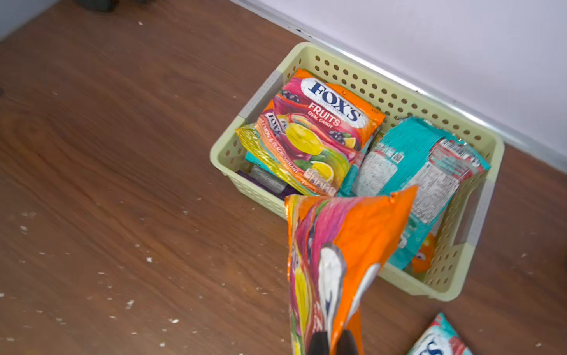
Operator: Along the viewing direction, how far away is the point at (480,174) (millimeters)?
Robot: approx. 310 mm
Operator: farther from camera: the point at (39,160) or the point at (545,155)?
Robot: the point at (39,160)
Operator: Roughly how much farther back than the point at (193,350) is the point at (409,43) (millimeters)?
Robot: approx. 100 mm
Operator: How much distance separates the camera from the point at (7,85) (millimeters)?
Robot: approx. 517 mm
